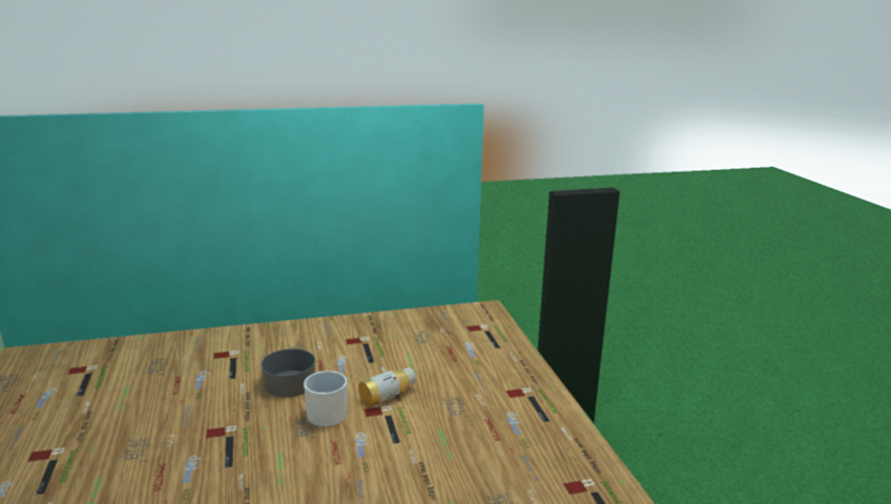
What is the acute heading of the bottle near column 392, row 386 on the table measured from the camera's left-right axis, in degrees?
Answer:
39°
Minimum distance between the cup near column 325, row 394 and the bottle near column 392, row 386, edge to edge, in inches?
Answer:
1.2 in
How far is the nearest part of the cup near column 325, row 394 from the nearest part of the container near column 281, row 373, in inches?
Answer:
1.5 in
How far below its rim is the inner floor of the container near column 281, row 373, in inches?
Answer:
1.6 in
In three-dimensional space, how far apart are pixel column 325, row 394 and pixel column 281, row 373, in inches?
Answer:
7.6 in
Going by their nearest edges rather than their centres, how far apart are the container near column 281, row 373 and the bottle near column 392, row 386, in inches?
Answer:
3.4 in
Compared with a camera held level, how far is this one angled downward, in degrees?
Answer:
21°
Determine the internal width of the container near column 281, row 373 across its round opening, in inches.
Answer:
3.5 in
